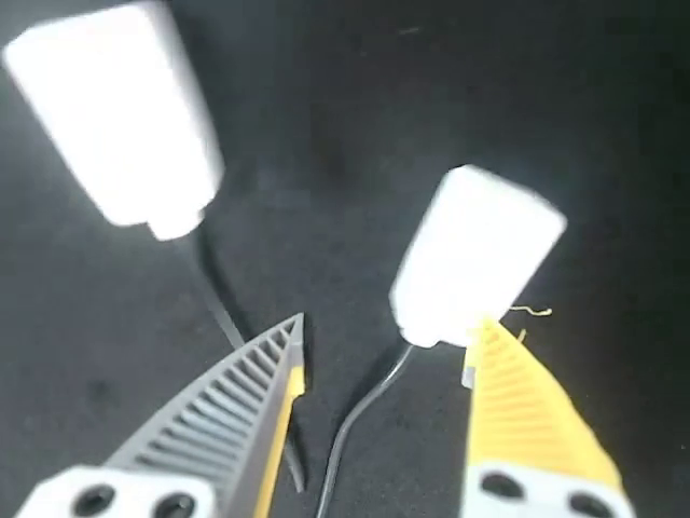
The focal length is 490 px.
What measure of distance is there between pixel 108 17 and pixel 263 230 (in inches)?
2.71

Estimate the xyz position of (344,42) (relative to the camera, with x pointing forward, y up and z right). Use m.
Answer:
(0.126, 0.054, 0.003)

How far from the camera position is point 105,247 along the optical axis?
153 millimetres

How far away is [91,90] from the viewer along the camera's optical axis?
0.111m

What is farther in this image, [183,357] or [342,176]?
[183,357]

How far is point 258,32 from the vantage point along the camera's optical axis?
0.124m

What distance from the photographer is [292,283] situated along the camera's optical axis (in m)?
0.162

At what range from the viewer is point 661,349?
181mm

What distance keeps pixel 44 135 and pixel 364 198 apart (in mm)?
91

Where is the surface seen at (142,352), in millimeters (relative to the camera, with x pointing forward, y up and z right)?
(174, -35, -67)

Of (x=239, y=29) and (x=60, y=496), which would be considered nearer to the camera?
(x=60, y=496)

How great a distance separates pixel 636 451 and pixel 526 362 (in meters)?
0.148

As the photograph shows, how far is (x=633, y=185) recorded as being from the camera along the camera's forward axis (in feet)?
0.487

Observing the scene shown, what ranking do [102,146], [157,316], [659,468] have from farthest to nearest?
1. [659,468]
2. [157,316]
3. [102,146]

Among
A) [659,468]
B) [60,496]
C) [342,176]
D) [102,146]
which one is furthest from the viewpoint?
[659,468]

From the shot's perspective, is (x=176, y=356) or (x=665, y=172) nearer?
(x=665, y=172)

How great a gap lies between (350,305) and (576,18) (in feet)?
0.342

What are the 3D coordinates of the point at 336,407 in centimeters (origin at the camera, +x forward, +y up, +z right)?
(19.0, -6.0, 0.1)

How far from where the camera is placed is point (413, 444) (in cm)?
20.1

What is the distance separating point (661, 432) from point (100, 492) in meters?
0.218

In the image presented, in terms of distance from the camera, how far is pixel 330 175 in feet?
0.471

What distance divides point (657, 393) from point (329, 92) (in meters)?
0.172

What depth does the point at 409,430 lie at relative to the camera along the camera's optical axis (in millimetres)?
197
